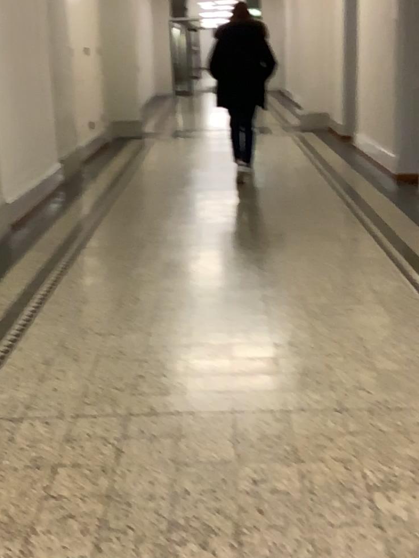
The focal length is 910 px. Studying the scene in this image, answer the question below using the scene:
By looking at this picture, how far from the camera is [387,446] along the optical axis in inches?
124

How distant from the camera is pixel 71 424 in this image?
339cm

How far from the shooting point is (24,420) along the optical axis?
345cm

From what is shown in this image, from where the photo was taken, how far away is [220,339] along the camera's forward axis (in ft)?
14.1

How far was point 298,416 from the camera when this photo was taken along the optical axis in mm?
3418

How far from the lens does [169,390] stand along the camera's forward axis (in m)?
3.70

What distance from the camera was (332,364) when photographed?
13.0 feet
